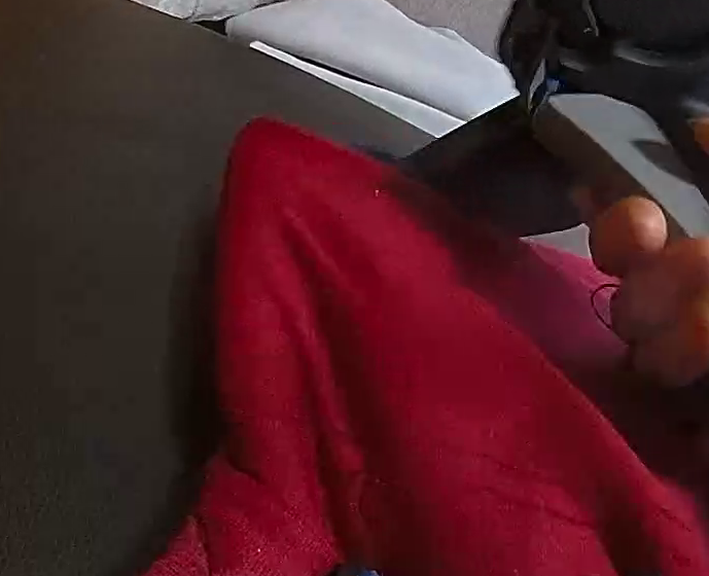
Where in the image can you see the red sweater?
(473, 437)

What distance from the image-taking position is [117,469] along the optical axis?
13.5 centimetres

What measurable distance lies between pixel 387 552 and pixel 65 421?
83 mm

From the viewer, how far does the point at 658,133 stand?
0.552ft

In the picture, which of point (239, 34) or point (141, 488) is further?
point (239, 34)

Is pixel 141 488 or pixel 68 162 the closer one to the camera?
pixel 141 488

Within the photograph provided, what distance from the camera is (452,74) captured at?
0.685 meters

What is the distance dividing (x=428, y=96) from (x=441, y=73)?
0.140 ft

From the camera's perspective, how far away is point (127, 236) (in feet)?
0.656

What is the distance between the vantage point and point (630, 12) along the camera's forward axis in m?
0.174

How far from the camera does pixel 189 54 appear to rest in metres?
0.351

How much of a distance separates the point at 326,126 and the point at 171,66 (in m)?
0.095

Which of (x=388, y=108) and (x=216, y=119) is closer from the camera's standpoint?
(x=216, y=119)

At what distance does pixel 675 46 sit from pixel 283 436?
0.166 meters

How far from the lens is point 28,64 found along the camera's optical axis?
0.902 ft

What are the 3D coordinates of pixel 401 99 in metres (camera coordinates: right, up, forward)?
(0.040, 0.191, 0.619)

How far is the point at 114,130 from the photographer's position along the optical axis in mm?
250

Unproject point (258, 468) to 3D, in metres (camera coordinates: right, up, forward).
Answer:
(-0.019, -0.034, 0.119)
